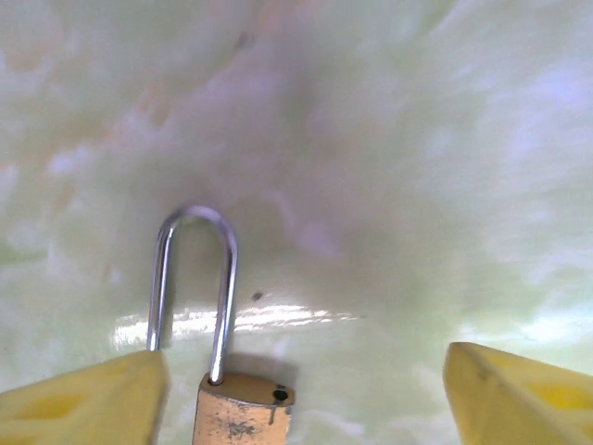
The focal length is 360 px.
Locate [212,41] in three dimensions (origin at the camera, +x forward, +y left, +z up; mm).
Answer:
(94, 23, 47)

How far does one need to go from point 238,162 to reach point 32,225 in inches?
2.69

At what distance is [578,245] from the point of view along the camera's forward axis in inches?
4.01

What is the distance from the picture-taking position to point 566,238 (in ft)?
0.33

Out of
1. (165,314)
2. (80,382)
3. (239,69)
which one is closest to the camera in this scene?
(80,382)

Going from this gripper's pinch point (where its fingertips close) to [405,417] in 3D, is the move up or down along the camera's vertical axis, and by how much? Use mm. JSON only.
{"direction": "down", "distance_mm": 29}

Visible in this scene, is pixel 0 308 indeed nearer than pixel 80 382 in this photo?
No

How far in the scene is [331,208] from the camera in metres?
0.10

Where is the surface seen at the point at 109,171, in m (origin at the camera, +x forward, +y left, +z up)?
(0.104, 0.055, 0.015)

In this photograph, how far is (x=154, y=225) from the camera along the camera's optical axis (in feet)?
0.35

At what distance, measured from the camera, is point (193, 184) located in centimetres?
10.4

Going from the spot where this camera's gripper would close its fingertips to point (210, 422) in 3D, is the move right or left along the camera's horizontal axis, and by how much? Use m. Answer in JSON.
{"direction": "left", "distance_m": 0.029}

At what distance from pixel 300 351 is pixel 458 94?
3.49 inches

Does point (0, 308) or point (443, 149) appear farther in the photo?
point (0, 308)

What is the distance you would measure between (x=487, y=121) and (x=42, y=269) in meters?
0.14

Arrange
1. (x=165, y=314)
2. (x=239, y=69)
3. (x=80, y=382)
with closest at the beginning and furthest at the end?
(x=80, y=382)
(x=239, y=69)
(x=165, y=314)

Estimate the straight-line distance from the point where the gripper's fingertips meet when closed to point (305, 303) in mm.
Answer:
22

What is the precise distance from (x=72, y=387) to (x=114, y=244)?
48 mm

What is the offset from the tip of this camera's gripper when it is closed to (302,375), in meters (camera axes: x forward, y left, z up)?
(0.026, 0.001, -0.014)

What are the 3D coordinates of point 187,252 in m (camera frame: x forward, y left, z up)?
(0.110, 0.034, -0.009)

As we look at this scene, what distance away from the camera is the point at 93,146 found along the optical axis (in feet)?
0.34

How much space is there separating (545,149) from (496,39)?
0.104 ft

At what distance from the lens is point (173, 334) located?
118 mm

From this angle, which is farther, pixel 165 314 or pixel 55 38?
pixel 165 314

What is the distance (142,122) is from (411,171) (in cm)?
7.6

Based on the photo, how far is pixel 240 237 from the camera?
4.23 inches

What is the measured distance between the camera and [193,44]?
0.308 feet
